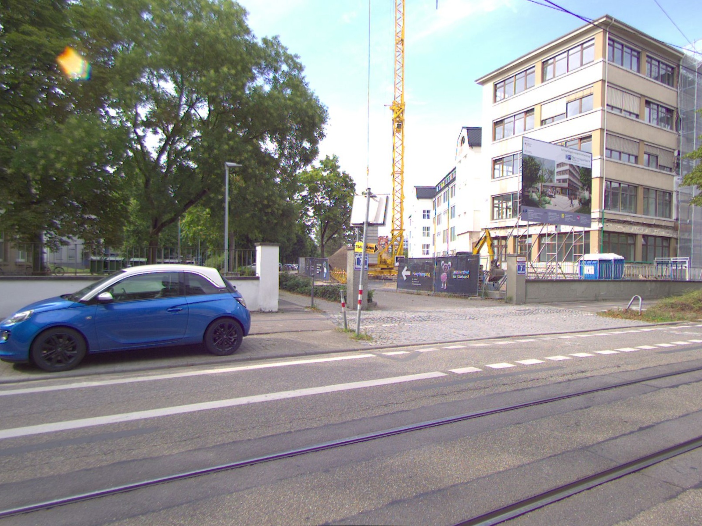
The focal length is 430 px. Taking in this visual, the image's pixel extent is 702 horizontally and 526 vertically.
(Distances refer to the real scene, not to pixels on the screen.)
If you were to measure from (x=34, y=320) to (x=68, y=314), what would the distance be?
0.39 m

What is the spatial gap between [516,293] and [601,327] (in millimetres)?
6018

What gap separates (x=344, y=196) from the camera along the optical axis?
41.1 meters

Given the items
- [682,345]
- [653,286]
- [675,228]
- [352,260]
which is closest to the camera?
[682,345]

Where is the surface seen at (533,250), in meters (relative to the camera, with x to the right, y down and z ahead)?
(17.17, -1.09, 40.28)

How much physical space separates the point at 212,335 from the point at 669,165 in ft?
158

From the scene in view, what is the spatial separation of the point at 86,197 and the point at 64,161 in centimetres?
149

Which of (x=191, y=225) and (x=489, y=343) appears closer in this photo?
(x=489, y=343)

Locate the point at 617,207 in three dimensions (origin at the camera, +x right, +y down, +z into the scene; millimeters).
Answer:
(22981, -4563, 36848)

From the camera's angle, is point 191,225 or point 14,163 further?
point 191,225

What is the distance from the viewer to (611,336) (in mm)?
9518

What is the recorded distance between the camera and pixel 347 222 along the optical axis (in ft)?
32.1

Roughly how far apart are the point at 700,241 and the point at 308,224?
37724 mm

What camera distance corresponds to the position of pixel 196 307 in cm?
712

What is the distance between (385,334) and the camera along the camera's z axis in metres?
9.40

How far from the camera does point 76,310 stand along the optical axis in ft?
20.8

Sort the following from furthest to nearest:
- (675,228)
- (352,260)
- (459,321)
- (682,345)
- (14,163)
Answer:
(675,228) > (14,163) > (352,260) > (459,321) > (682,345)

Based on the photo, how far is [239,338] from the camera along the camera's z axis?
27.7ft

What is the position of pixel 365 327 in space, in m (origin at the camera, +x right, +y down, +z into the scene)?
(0.34, 1.44, 10.00)

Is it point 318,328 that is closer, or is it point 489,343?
point 489,343

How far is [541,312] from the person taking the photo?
47.4 ft

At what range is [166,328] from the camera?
22.7ft

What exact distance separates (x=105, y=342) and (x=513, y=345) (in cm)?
699
